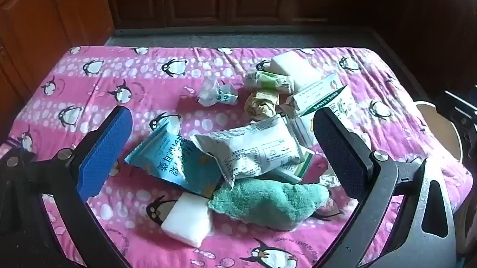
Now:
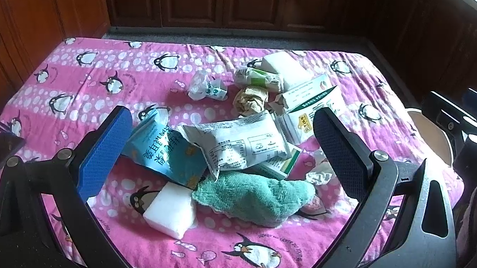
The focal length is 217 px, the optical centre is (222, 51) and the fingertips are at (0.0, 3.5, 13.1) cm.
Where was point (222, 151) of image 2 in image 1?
[237, 160]
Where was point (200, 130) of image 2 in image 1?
[213, 140]
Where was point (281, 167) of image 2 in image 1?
[294, 171]
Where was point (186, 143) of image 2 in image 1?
[200, 153]
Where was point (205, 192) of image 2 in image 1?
[220, 200]
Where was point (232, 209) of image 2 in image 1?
[248, 216]
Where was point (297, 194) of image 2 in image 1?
[311, 198]
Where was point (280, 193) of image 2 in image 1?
[294, 199]
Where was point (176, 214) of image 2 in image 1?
[193, 223]
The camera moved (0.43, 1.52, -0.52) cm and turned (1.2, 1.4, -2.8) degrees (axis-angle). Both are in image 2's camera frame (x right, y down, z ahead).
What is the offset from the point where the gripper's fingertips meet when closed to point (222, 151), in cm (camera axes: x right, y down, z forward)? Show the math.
In image 1: (237, 160)
Lens distortion: too large to triangulate
Estimated depth: about 21.4 cm
Right of the camera: about 0.0 cm
Down from the camera: about 10.7 cm
Offset = (right, down, depth) - fingertips = (0.0, 10.7, 21.4) - (0.0, 3.5, 13.1) = (0.0, 7.2, 8.3) cm
Is that point where the fingertips would close? no
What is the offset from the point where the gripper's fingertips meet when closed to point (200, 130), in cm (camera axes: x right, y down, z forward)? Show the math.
In image 1: (213, 140)
Lens distortion: small
Without the rotation = (213, 140) rotated by (-1.2, -1.4, 2.8) degrees = (203, 145)
Shift in y = 145 - 130 = 15 px
Pixels from centre = 145 - 51 = 94 px
Depth = (focal length * move down - pixels from centre * move ahead) / shift = (217 * 1.52 - 94 * (-0.52)) / 15 = (329.84 - (-48.88)) / 15 = 378.72 / 15 = 25.2 cm
Right of the camera: about -2.7 cm
Down from the camera: about 9.8 cm
Offset = (right, down, depth) - fingertips = (-2.7, 9.8, 25.2) - (0.0, 3.5, 13.1) = (-2.7, 6.3, 12.1) cm
Is that point where the fingertips would close? no
